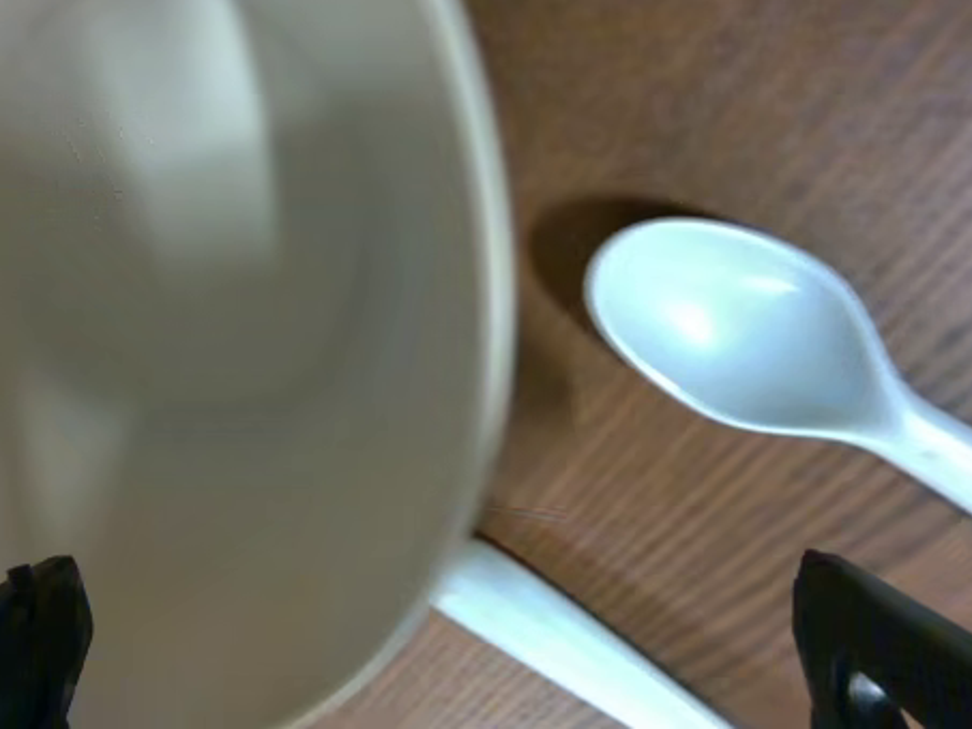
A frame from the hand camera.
Gripper needs to face the spoon at pixel (752, 344). What's the shift across and up/down? A rough figure will do. Write numbers in words.
Answer:
Fifty-eight millimetres to the right, then nineteen millimetres up.
Determine the axial distance between the fingertips and the spoon at pixel (752, 344). A rough figure will do. Write numbers in words.
Answer:
Forty millimetres.
